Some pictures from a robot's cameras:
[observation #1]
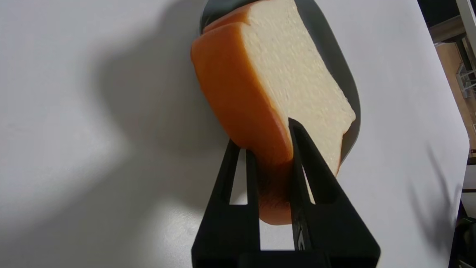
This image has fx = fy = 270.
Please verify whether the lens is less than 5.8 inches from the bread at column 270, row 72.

yes

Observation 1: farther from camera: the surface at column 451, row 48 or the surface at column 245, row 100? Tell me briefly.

Looks like the surface at column 451, row 48.

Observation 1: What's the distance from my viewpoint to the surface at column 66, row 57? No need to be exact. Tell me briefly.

Its depth is about 5 inches.

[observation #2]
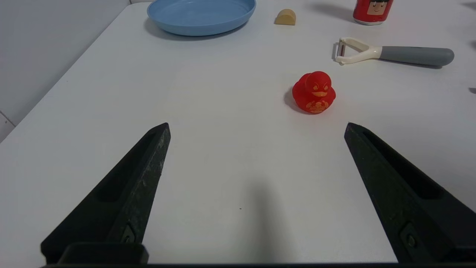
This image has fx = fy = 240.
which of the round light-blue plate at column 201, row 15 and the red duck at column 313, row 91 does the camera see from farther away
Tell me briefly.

The round light-blue plate is further.

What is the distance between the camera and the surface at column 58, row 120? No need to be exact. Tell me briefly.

10 inches.

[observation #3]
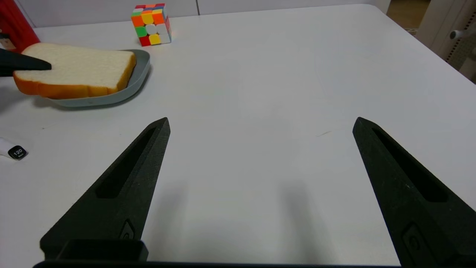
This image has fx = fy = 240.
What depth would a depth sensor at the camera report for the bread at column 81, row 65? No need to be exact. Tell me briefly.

Roughly 13 inches.

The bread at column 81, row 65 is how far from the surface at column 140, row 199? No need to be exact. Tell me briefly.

About 13 inches, straight-line.

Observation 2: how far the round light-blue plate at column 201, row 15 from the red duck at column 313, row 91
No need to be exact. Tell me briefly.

I get 13 inches.

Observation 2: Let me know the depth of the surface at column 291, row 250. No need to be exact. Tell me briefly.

The surface at column 291, row 250 sits about 6 inches away.

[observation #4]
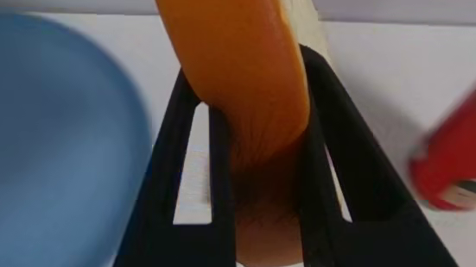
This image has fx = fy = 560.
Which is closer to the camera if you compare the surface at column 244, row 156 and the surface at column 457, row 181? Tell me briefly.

The surface at column 244, row 156 is in front.

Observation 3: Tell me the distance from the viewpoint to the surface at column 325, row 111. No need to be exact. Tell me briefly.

Roughly 11 inches from the viewpoint.

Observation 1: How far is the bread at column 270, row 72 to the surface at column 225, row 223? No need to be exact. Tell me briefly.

Looks like 3 inches.

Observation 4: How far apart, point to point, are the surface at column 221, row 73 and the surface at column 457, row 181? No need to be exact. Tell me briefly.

That's roughly 11 inches.

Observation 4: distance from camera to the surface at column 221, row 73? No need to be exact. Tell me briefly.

Somewhere near 4 inches.

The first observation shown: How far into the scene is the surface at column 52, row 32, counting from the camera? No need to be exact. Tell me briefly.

The surface at column 52, row 32 sits about 4 inches away.

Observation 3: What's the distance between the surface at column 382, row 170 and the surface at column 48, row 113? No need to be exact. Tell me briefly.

approx 15 inches

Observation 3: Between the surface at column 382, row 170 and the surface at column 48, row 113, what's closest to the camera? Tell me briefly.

The closer one is the surface at column 382, row 170.

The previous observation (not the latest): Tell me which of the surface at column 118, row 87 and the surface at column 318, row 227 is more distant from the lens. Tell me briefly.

That would be the surface at column 118, row 87.

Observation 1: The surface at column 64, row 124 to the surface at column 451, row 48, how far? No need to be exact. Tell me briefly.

It comes to 186 inches.

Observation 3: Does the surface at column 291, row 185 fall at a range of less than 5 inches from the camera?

no

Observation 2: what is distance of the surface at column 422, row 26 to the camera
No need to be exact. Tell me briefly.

Close to 16 inches.

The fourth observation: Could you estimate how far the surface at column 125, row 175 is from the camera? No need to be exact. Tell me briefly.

13 inches from the camera.

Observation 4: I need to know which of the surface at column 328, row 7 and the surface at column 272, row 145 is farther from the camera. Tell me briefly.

It's the surface at column 328, row 7.

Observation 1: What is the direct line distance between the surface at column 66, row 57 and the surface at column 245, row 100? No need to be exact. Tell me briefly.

~3 inches

